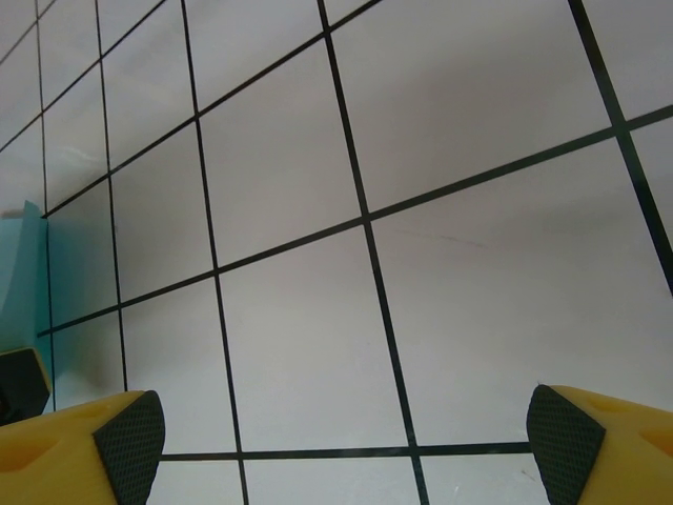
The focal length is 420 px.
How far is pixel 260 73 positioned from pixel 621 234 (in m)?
0.192

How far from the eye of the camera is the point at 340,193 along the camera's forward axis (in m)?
0.197

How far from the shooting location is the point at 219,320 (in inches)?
9.20

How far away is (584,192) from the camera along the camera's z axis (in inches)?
5.64

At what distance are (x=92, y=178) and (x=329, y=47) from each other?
0.222 meters

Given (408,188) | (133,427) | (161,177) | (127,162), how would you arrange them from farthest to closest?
(127,162) > (161,177) > (408,188) > (133,427)

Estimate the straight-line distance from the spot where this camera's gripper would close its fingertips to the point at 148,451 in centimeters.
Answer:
4.3

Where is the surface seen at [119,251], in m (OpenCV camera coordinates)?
(-0.153, -0.004, 0.292)

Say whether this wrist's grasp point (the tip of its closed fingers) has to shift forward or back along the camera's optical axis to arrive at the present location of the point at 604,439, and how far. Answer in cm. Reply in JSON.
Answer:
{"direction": "back", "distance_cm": 2.6}

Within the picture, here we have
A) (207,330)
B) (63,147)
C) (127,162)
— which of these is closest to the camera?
(207,330)

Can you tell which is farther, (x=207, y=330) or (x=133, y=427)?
(x=207, y=330)

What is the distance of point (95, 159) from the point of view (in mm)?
320

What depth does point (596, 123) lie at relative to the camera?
143 millimetres

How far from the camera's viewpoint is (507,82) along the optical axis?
0.160 meters

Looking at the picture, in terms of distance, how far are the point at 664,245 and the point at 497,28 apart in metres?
0.101

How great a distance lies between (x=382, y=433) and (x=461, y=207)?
0.328 feet

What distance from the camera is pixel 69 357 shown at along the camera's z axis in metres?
0.318

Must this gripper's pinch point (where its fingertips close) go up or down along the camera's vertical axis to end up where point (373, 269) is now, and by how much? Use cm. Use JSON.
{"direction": "up", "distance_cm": 2.9}

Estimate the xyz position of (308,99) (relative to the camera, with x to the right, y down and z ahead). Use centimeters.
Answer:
(-1.4, -8.0, 21.1)

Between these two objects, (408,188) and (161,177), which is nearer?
(408,188)

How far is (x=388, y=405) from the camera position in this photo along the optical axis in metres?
0.176

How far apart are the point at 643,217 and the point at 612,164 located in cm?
2.0

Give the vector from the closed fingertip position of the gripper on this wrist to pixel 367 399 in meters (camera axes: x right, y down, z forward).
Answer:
(0.012, 0.028, 0.088)

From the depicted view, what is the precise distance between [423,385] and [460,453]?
0.093 feet

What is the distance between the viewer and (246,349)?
0.724ft

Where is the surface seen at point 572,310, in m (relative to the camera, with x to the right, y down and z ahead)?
(0.082, 0.019, 0.142)

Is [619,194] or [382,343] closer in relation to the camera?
[619,194]
